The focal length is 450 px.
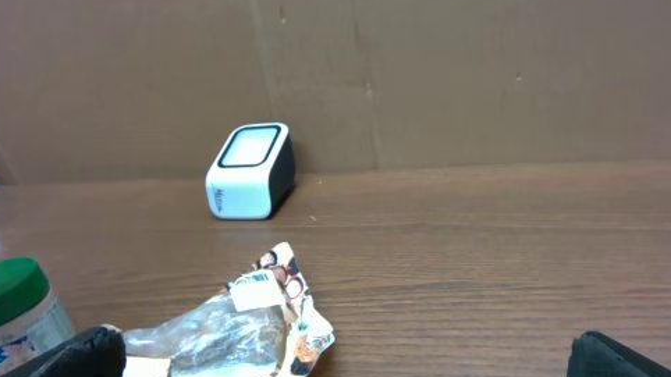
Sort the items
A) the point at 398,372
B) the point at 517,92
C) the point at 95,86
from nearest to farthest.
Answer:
the point at 398,372, the point at 517,92, the point at 95,86

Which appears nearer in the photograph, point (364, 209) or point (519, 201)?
point (519, 201)

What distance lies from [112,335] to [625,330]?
343mm

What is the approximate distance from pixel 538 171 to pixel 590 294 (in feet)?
0.779

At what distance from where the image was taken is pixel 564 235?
0.427 m

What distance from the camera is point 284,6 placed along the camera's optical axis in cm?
59.5

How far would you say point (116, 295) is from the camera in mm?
476

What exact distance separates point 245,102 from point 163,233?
223 millimetres

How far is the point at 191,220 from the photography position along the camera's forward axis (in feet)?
1.999

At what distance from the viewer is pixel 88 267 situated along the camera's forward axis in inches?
21.27

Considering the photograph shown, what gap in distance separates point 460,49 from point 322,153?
24.5cm

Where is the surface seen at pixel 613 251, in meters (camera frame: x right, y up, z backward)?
(0.251, -0.057, -0.394)

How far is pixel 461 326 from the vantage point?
347 mm

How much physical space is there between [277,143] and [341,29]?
17.0 centimetres

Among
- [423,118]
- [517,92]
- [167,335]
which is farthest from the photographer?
[423,118]

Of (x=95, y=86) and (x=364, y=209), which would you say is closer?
(x=364, y=209)

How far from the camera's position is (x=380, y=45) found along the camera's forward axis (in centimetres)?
57.8

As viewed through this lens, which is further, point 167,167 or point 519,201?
point 167,167

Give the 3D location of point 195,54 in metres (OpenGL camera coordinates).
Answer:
(-0.204, 0.196, -0.668)

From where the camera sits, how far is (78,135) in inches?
32.07

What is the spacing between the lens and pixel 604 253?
0.392m

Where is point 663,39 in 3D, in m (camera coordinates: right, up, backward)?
(0.362, 0.165, -0.477)

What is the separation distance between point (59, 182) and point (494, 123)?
2.608 ft
